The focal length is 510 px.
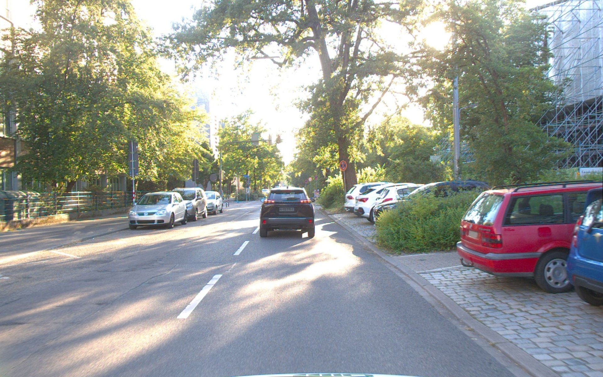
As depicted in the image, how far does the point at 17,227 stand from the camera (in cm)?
2032

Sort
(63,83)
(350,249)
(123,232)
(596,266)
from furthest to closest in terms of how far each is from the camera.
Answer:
1. (63,83)
2. (123,232)
3. (350,249)
4. (596,266)

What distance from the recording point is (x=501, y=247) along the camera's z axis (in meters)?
7.27

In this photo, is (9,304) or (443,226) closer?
(9,304)

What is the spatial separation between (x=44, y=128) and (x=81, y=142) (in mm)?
1992

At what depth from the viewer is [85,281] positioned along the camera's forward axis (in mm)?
8849

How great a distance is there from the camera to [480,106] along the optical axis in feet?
62.0

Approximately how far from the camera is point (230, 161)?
7036 cm

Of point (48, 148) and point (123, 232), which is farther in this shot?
point (48, 148)

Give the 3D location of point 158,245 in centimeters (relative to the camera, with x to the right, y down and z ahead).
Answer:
(-427, 165, 1461)

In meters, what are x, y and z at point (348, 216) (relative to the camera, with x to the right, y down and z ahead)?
(2.16, 1.53, 26.21)

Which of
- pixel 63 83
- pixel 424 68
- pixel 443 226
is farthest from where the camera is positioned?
pixel 63 83

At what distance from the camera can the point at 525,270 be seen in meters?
7.25

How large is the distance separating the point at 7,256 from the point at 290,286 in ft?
29.1

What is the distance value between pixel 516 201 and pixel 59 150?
22753 millimetres

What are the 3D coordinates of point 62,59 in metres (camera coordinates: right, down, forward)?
(-9.81, -4.83, 20.44)

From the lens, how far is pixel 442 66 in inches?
711

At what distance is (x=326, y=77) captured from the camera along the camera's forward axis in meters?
29.8

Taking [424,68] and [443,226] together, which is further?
[424,68]

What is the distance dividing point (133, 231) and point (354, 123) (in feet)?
39.5

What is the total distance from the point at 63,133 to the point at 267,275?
19478 millimetres

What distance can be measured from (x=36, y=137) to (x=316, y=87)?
1408 centimetres

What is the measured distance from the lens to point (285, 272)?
366 inches
